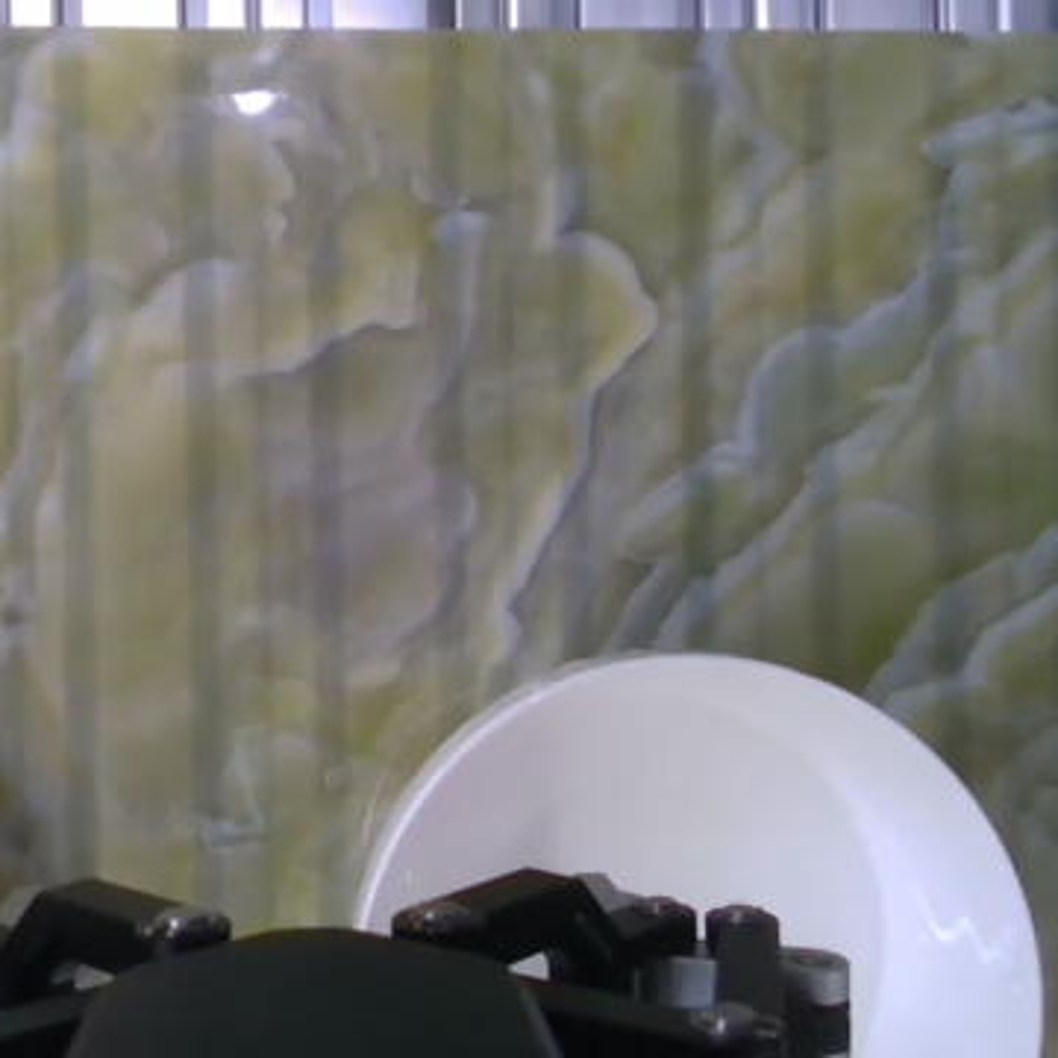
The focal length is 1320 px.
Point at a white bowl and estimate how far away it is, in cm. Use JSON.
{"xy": [692, 774], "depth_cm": 40.9}
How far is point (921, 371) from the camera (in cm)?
43.1
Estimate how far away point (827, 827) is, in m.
0.402
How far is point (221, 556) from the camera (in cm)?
42.6
